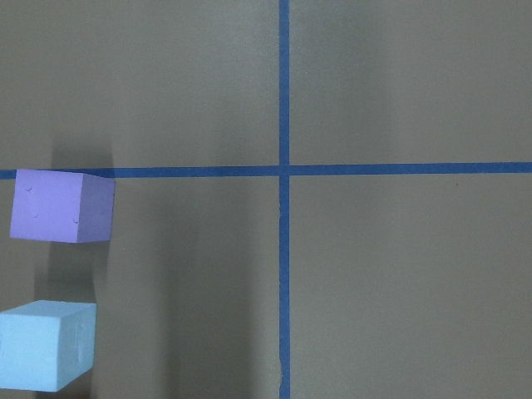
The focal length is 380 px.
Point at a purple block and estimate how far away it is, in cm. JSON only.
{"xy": [63, 207], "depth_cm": 33.0}
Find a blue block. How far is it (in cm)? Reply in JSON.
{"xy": [46, 336], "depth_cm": 32.4}
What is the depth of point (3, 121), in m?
0.403
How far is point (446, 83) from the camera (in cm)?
37.7
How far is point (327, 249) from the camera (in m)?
0.373
